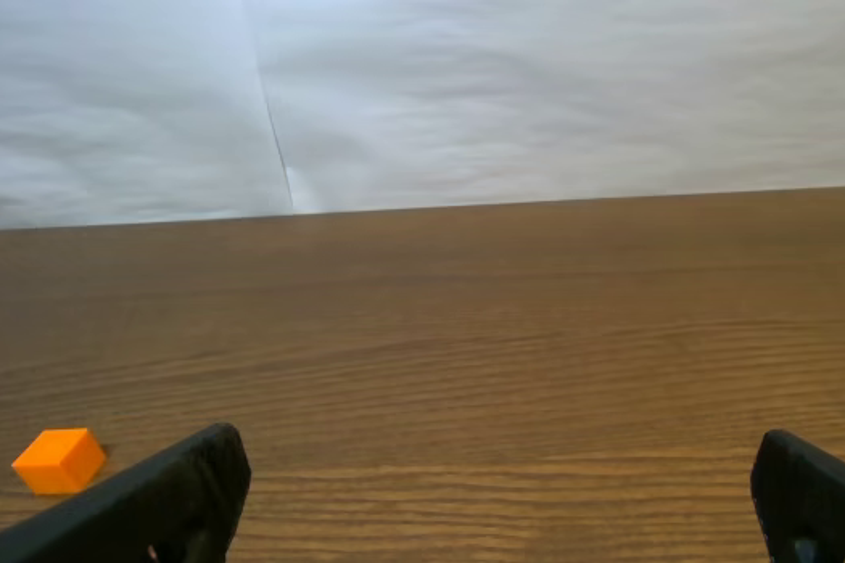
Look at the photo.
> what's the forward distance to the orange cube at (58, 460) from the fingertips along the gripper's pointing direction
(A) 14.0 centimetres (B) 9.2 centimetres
(A)
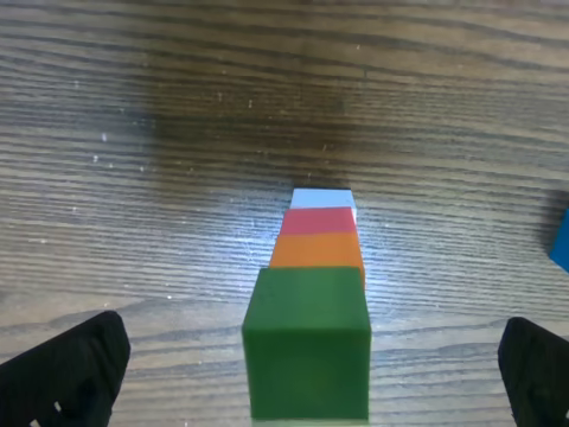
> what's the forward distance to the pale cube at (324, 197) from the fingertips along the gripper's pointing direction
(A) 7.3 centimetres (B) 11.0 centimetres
(A)
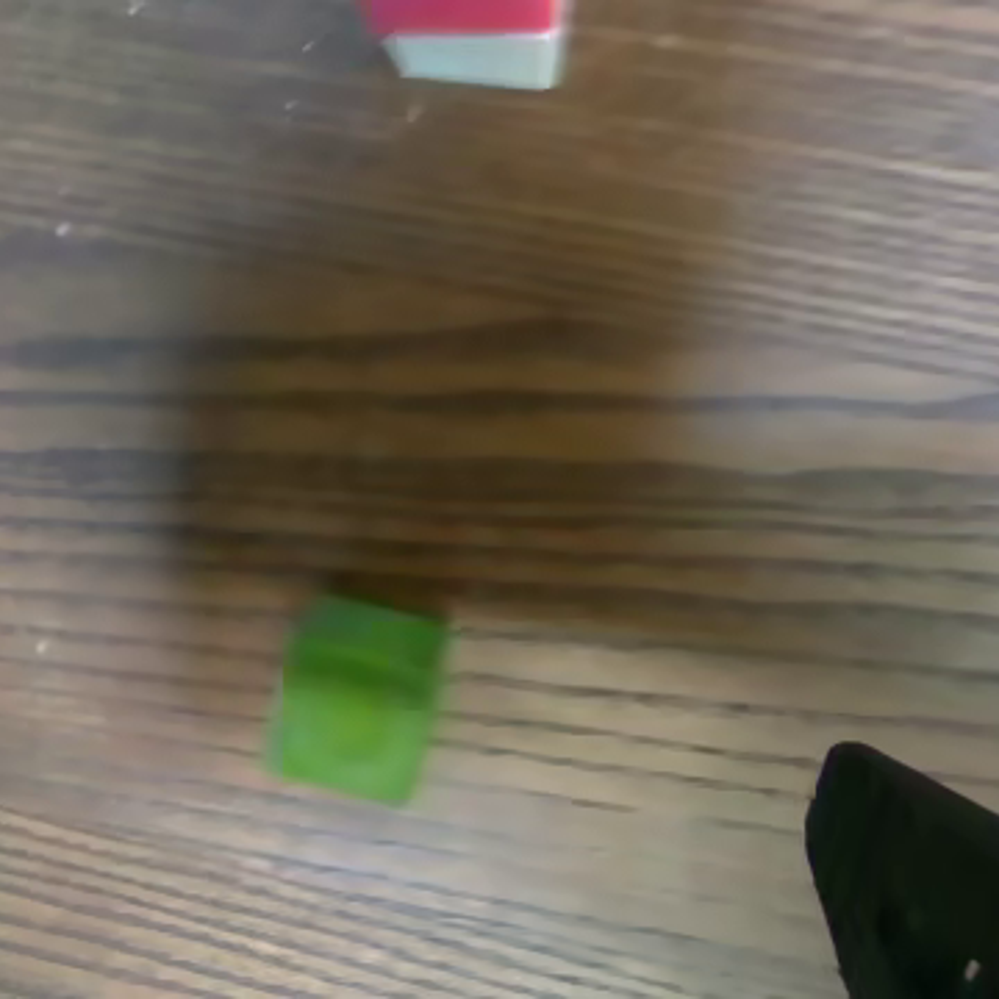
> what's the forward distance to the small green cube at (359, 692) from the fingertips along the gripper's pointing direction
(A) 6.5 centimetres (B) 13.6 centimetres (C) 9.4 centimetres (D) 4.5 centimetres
(D)
